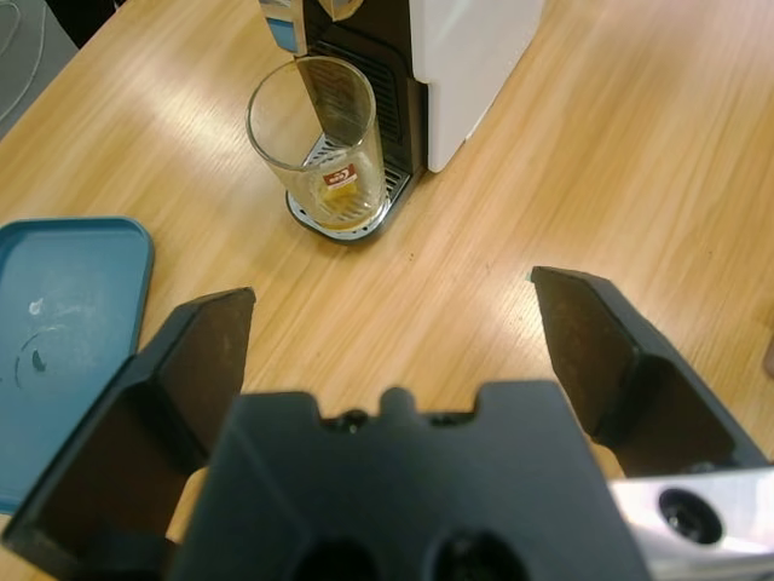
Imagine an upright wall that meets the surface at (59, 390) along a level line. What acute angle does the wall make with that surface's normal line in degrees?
0 deg
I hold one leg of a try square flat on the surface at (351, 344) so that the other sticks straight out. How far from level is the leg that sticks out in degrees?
90 deg
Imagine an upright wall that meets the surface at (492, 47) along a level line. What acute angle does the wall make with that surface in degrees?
1 deg
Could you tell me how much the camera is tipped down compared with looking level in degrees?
72 deg
